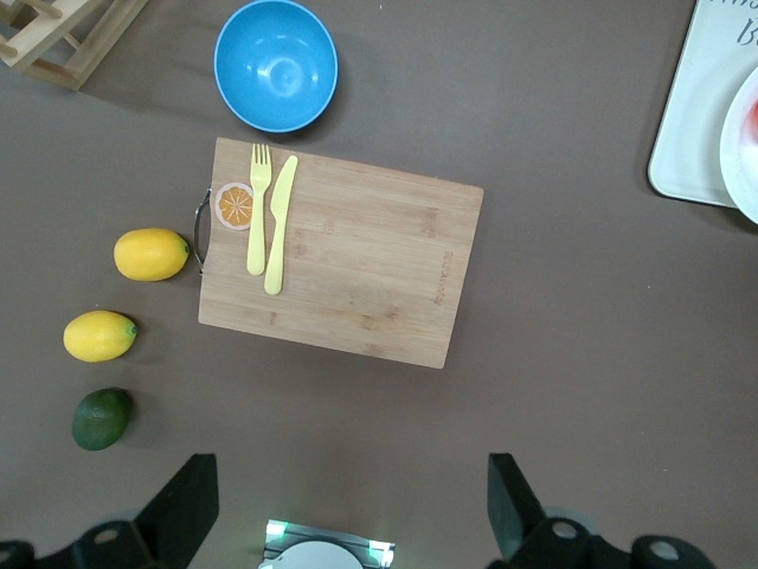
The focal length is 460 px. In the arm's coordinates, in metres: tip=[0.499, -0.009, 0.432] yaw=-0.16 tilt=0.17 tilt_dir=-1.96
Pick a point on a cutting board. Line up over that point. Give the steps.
Cutting board: pixel (380, 237)
Going straight down, the gripper lands at: (387, 253)
Error right in the picture: about -0.007 m
Error up in the picture: about 0.020 m
Picture right, in the arm's axes = (cos(yaw), sin(yaw)) = (cos(-0.16), sin(-0.16)) = (0.987, -0.159)
Picture up, in the arm's axes = (-sin(yaw), cos(yaw)) = (0.159, 0.987)
Move = error right * picture right + error up * picture up = -0.007 * (0.987, -0.159) + 0.020 * (0.159, 0.987) = (-0.004, 0.021) m
Target = tip + move = (0.499, -0.009) + (-0.004, 0.021) = (0.495, 0.012) m
Distance to move = sqrt((-0.004)^2 + 0.021^2) = 0.021 m
Already lined up (within 0.02 m)? 0.021 >= 0.02, so no
